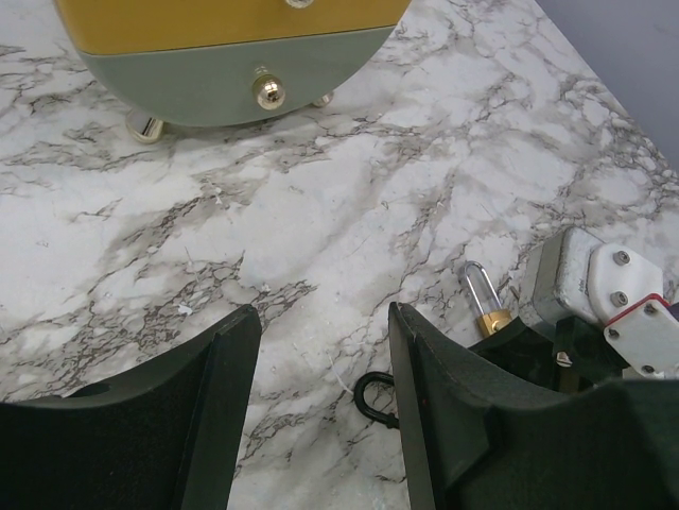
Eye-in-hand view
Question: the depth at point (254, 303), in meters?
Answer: 0.28 meters from the camera.

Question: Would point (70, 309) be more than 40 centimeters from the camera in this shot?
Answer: Nope.

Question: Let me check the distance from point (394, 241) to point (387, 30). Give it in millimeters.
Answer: Looks like 162 millimeters.

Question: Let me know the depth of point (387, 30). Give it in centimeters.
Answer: Its depth is about 31 centimeters.

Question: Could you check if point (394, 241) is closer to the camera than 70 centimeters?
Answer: Yep.

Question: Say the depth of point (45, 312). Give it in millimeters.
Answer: Close to 240 millimeters.

